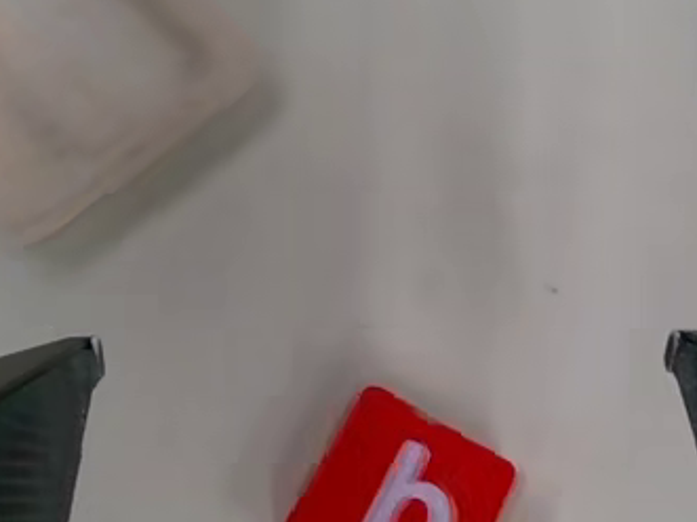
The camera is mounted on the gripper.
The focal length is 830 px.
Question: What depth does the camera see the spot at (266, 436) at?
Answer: 6.3 in.

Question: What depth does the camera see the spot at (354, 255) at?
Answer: 7.1 in.

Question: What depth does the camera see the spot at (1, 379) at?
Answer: 3.2 in.

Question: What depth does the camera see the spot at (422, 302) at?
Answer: 6.9 in.

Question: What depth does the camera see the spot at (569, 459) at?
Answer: 6.4 in.

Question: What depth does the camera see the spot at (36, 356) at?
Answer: 3.7 in.

